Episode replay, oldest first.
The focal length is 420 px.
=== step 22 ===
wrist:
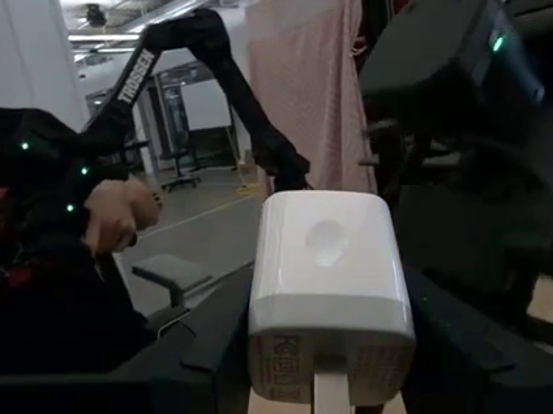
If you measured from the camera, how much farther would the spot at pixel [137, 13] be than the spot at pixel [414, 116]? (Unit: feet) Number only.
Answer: 15.1
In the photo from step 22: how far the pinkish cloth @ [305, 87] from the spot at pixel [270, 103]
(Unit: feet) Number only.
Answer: 1.2
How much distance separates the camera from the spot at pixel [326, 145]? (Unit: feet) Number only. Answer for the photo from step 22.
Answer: 8.4
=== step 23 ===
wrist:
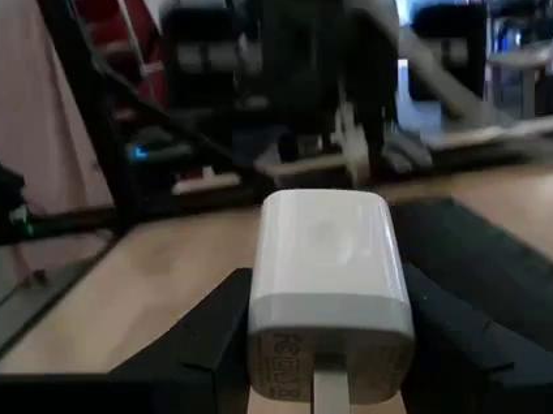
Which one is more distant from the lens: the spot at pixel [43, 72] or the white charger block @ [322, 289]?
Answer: spot at pixel [43, 72]
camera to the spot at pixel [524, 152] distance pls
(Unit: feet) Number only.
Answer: 1.9
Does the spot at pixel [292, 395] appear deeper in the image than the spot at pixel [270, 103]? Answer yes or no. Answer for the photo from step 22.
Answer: no
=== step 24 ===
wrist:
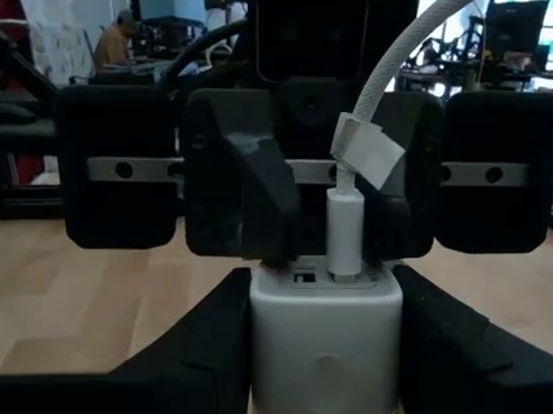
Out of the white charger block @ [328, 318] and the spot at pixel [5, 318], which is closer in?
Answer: white charger block @ [328, 318]
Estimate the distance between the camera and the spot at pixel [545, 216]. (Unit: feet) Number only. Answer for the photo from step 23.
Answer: 1.4
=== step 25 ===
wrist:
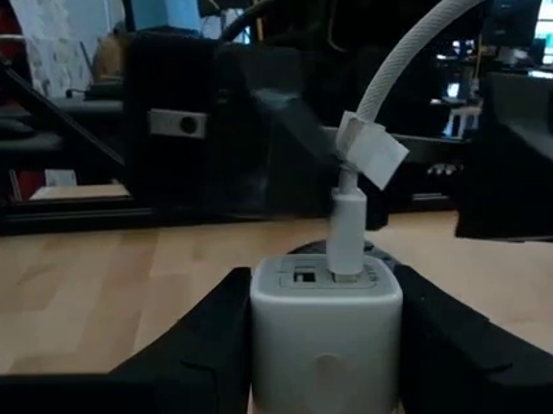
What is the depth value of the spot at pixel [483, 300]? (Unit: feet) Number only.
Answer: 1.4
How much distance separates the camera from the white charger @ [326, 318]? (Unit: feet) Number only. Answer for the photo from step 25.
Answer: 0.3
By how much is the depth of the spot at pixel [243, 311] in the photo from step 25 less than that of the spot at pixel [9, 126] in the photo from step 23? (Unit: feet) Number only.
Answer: 7.3
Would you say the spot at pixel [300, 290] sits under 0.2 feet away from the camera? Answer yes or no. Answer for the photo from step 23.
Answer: no
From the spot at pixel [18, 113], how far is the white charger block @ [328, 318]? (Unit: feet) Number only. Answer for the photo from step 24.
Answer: 3.6
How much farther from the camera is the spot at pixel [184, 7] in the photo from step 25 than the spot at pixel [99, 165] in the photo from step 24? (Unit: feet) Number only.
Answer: 2.8
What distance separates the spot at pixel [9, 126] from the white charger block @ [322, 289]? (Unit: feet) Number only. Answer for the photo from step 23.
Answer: 8.9
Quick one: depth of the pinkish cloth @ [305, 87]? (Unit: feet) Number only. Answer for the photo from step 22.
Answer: 8.5
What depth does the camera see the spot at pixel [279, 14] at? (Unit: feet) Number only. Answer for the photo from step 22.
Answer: 8.6
